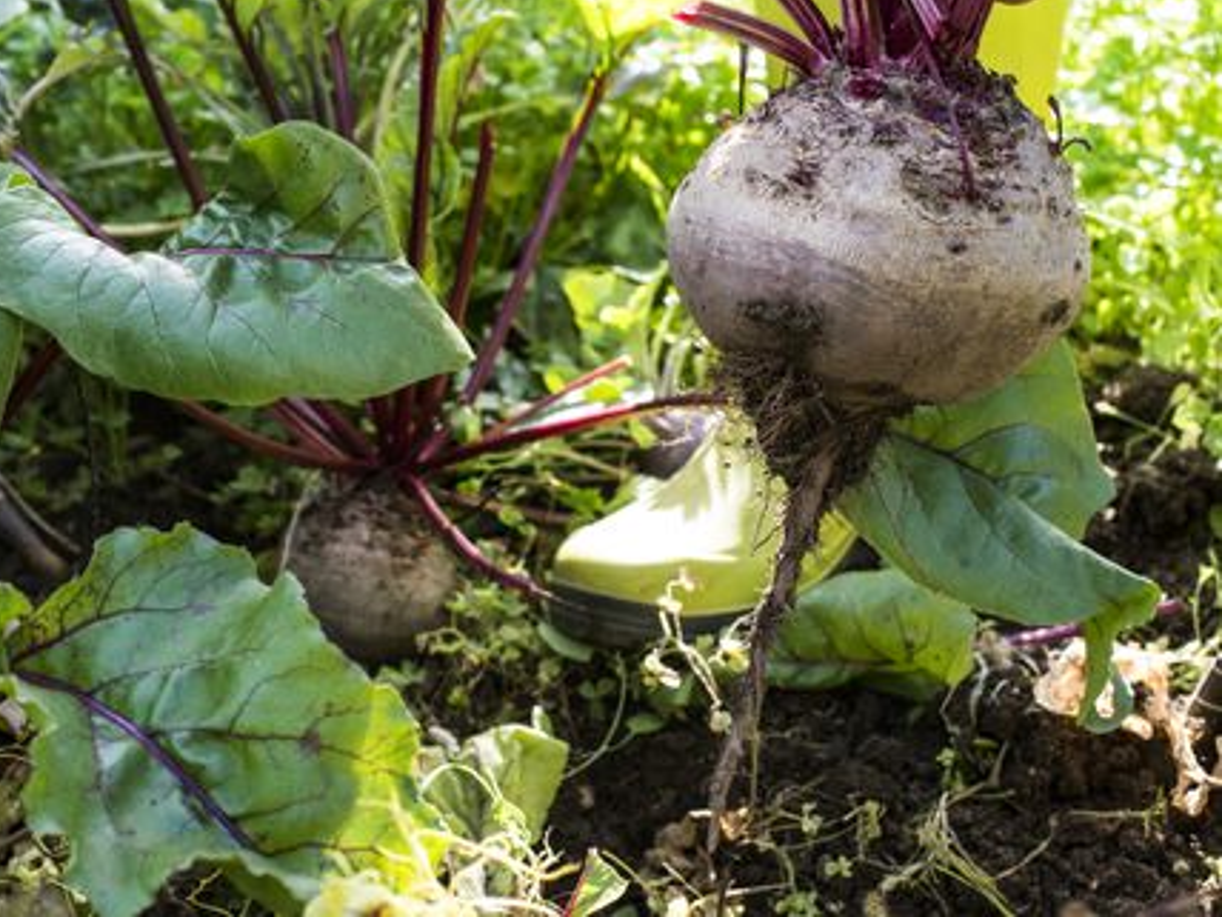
Is the green leaf with red veins at (238, 284) nearer to the camera than the green rubber boot, or the other way round? The green leaf with red veins is closer.
Does the spot at (275, 361) or the spot at (1109, 232) sit farther from the camera? The spot at (1109, 232) is deeper.
The spot at (112, 281) — depth? (Unit: centimetres) The camera is 106.1 cm from the spot at (112, 281).
How far does the spot at (1003, 304) lie from the point of view of this shot? (Unit: centimetres) Looks like 106.1 cm.
